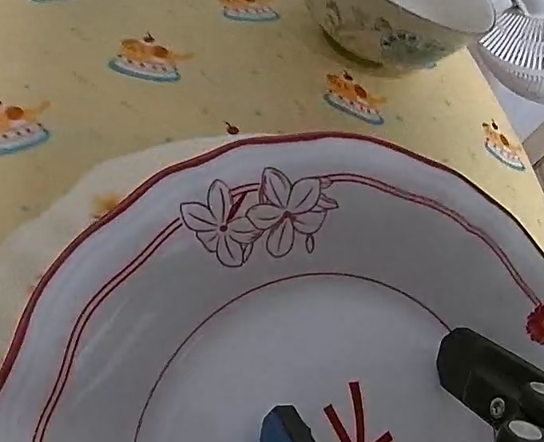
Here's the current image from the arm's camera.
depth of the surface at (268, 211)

Maybe 13.0 centimetres.

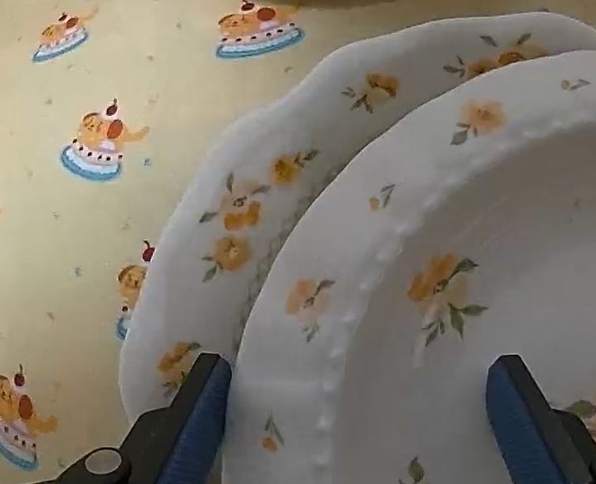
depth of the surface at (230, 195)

Maybe 13.9 centimetres.

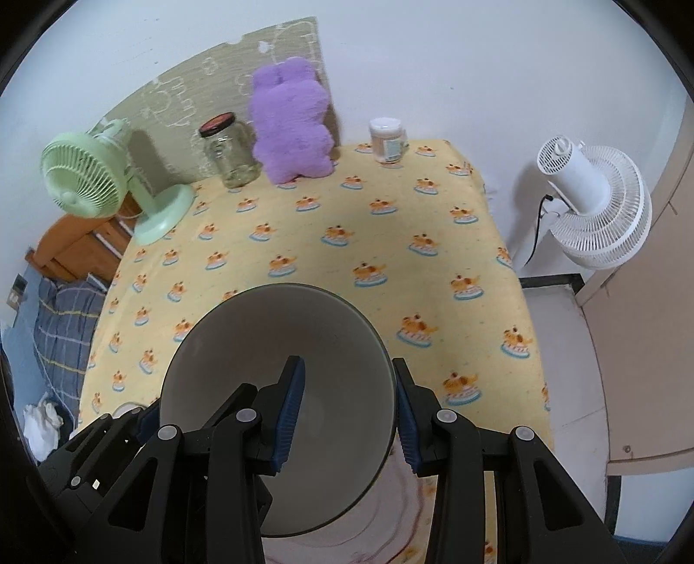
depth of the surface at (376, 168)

Maybe 41.5 centimetres.

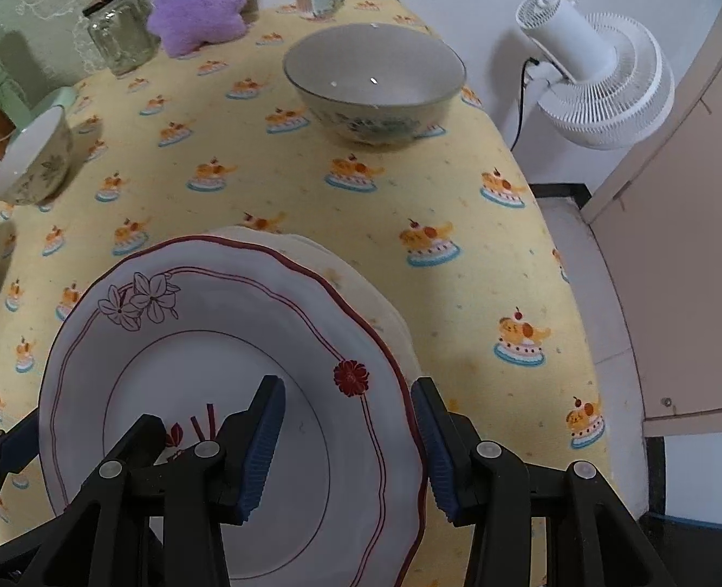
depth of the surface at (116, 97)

Maybe 29.6 centimetres.

